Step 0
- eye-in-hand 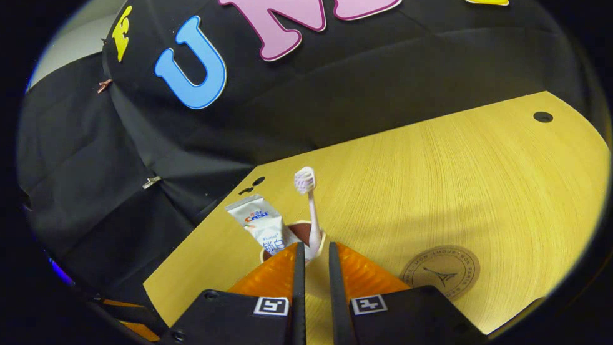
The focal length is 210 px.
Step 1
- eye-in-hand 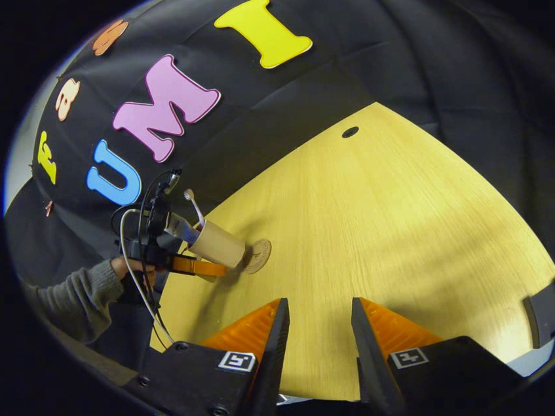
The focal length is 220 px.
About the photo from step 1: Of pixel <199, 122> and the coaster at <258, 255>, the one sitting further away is pixel <199, 122>.
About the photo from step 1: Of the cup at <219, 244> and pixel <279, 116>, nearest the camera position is the cup at <219, 244>.
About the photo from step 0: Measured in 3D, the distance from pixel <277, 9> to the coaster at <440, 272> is 61.5 centimetres.
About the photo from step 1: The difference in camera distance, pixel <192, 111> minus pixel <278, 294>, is 26.5 centimetres.
